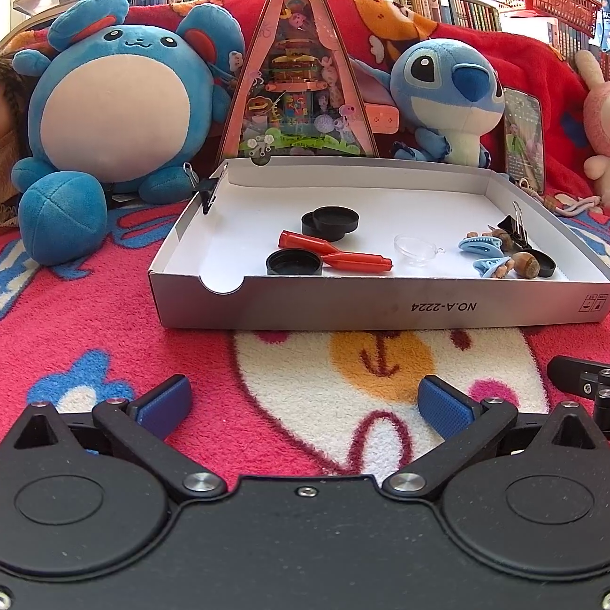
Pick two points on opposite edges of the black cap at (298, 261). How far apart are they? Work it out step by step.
Real span ≈ 3.4 cm
Opposite edges: (266, 261), (322, 261)
Apparent span = 322 - 266 = 56 px
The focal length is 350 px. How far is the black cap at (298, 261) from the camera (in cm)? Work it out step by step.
Distance from the camera = focal length * real span / apparent span = 350 * 3.4 / 56 = 21.2 cm
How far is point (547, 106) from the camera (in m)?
0.395
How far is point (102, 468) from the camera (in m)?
0.053
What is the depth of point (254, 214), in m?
0.291
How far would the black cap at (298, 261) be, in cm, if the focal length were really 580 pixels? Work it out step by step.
Distance from the camera = focal length * real span / apparent span = 580 * 3.4 / 56 = 35.2 cm
